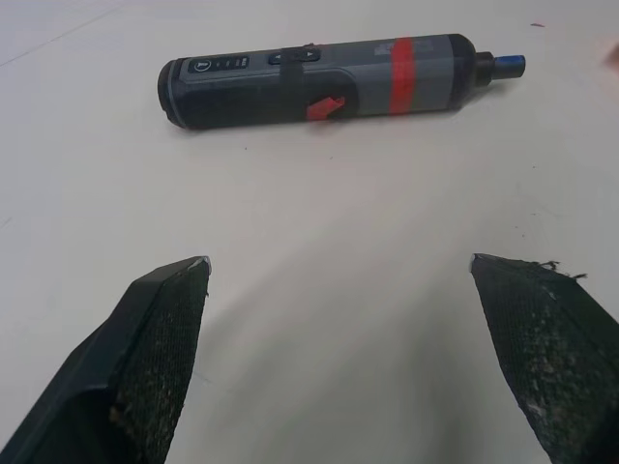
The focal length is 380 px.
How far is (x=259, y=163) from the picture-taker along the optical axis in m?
0.192

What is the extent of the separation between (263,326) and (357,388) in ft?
0.135

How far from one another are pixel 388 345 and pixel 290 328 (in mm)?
36

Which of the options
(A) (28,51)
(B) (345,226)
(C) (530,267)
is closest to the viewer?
(C) (530,267)

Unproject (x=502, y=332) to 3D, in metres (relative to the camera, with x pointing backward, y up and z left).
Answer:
(-0.087, -0.023, -0.044)

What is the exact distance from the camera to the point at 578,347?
6.3cm

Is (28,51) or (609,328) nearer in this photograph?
(609,328)

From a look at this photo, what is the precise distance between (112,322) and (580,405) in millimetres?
80

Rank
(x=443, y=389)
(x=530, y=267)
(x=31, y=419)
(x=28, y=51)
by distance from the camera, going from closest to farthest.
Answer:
(x=31, y=419)
(x=530, y=267)
(x=443, y=389)
(x=28, y=51)

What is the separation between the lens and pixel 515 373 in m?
0.081

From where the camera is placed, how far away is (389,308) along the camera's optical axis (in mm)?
142

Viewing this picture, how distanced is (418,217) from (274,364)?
0.279 feet

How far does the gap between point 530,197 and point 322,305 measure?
4.03 inches

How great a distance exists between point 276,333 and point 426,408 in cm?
5.8

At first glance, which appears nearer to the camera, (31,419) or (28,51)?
(31,419)

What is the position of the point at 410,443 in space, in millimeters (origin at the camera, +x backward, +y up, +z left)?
(-114, -64, -31)

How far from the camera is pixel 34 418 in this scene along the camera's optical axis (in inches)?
2.15

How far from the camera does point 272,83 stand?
181 mm

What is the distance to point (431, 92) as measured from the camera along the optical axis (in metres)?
0.180

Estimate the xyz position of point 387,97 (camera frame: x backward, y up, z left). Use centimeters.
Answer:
(-18.2, 6.5, -3.7)

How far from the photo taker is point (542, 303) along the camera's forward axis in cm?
7.2

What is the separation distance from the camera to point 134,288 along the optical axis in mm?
74

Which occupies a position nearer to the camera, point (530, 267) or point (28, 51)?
point (530, 267)
